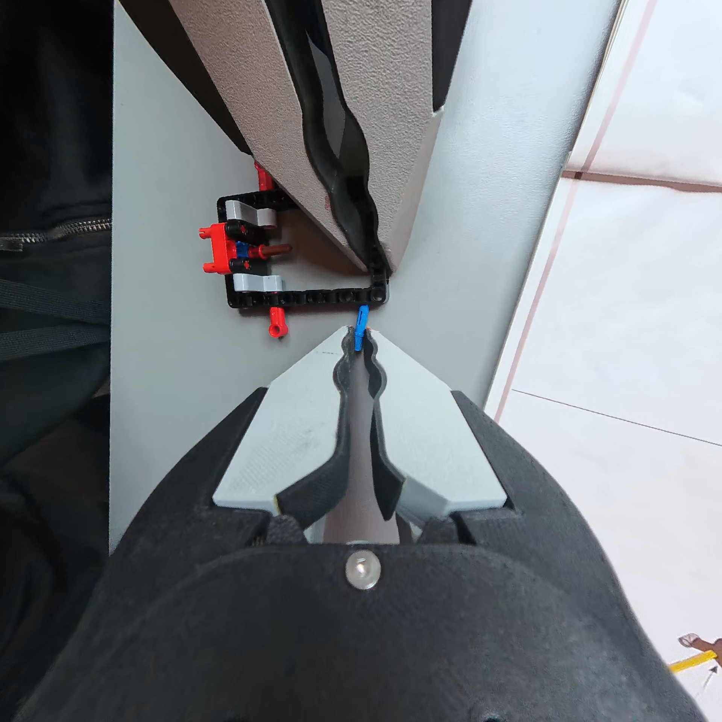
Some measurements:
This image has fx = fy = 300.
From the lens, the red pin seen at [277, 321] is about 0.158 m away.
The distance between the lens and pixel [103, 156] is 0.198 m.
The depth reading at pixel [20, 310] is 0.206 m.
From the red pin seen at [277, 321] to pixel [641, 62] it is 0.164 m.
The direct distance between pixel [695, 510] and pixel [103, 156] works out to 0.365 m.
